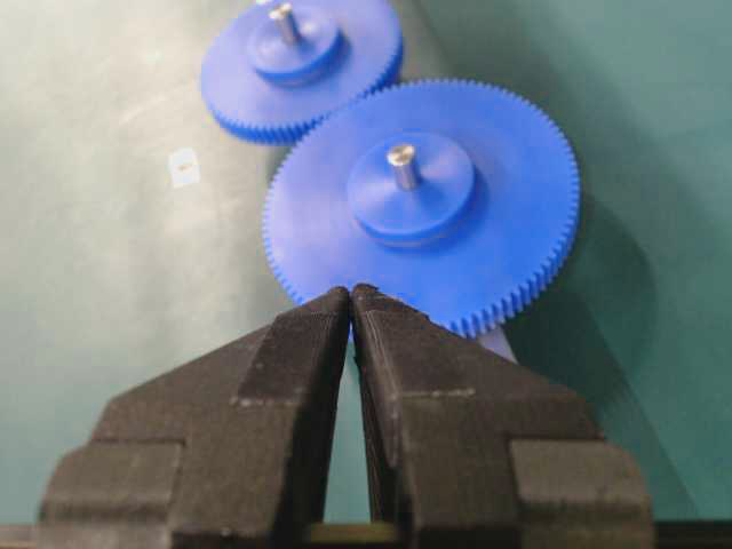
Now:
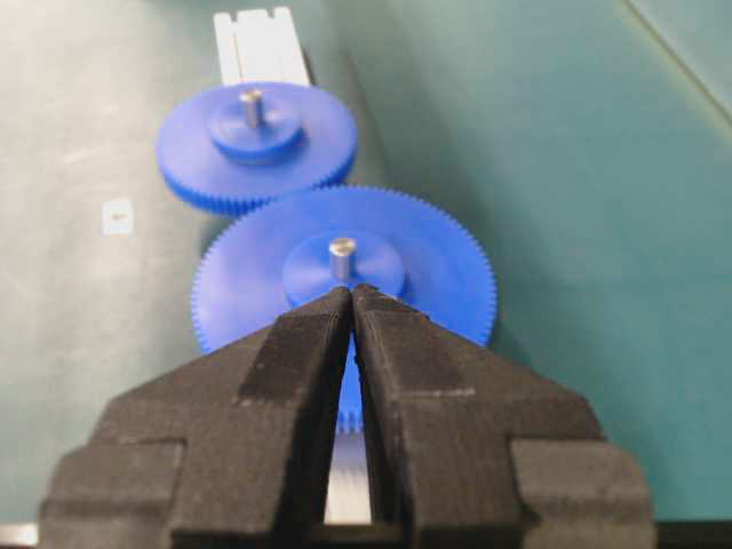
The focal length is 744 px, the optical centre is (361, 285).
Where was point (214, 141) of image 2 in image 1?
[255, 68]
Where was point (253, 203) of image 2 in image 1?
[306, 125]
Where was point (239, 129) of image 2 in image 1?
[277, 50]
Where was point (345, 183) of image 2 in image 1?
[397, 82]
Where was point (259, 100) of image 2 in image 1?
[290, 13]
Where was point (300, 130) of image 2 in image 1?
[339, 37]
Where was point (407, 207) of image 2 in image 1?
[467, 94]
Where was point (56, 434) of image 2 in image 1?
hidden
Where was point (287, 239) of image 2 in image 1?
[347, 157]
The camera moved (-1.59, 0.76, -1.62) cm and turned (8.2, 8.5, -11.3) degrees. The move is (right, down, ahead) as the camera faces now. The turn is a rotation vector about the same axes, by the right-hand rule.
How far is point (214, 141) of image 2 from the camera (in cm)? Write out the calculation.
Match in image 1: (255, 68)
Lens distortion: small
Without the rotation = (255, 68) rotated by (-8.2, -8.5, 11.3) degrees = (180, 148)
Parallax in x = 180 − 214 = -34 px
Pixels from centre = 180 − 361 = -181 px
Depth = (focal length × move right − pixels from centre × move ahead) / parallax = (744 × (-1.59) − (-181) × (-1.62)) / (-34) = (-1182.96 − 293.22) / (-34) = -1476.18 / (-34) = 43.4 cm
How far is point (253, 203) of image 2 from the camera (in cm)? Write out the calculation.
Match in image 1: (306, 125)
Lens distortion: small
Without the rotation = (306, 125) rotated by (-8.2, -8.5, 11.3) degrees = (218, 213)
Parallax in x = 218 − 253 = -35 px
Pixels from centre = 218 − 361 = -143 px
Depth = (focal length × move right − pixels from centre × move ahead) / parallax = (744 × (-1.59) − (-143) × (-1.62)) / (-35) = (-1182.96 − 231.66) / (-35) = -1414.62 / (-35) = 40.4 cm
